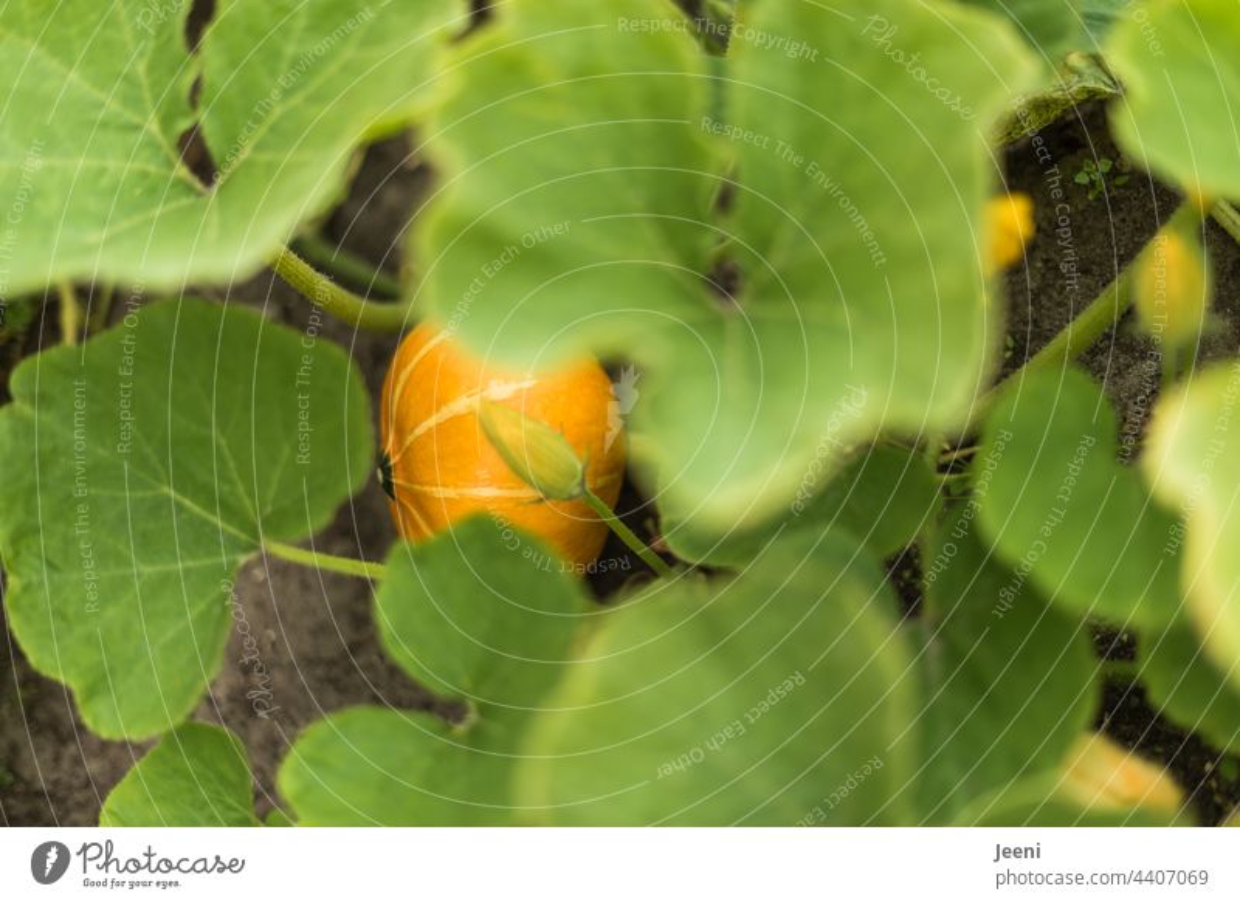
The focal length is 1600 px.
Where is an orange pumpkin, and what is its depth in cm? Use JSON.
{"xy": [467, 459], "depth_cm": 96.0}
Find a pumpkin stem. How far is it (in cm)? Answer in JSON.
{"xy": [340, 296], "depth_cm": 100.1}
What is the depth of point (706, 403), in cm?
83.8
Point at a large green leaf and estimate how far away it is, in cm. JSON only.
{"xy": [737, 702], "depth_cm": 85.6}
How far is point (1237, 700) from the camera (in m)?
0.93
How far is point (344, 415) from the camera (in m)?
0.98
